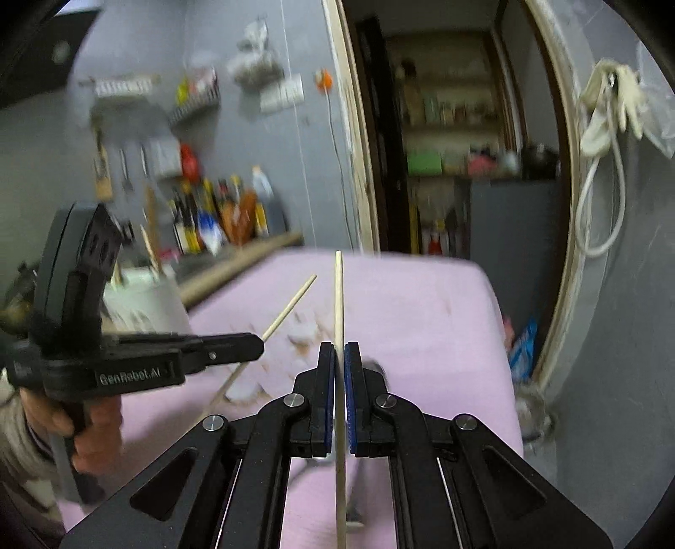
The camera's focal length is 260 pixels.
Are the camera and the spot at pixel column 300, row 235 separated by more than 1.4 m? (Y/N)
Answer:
N
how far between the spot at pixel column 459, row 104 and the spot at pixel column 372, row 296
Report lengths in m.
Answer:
1.913 m
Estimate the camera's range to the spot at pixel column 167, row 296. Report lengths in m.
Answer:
0.232 m
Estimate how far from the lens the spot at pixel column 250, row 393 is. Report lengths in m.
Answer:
0.235 m
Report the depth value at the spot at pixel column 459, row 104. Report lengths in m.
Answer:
1.437 m
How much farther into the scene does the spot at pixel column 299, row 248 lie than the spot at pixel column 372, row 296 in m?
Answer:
0.503 m
